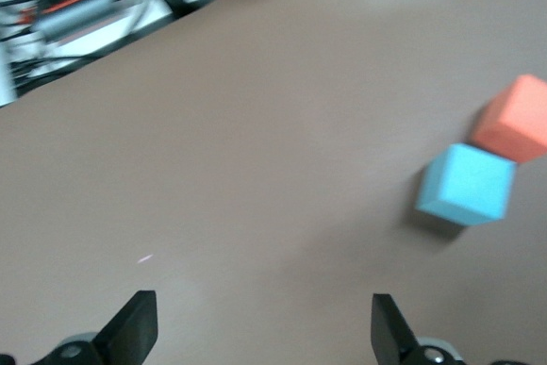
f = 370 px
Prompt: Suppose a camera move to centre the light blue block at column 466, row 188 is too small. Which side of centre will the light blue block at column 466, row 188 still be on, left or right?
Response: right

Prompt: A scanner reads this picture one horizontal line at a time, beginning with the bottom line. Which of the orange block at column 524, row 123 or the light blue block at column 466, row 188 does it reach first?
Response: the light blue block

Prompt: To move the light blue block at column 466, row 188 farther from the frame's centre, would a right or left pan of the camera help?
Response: left

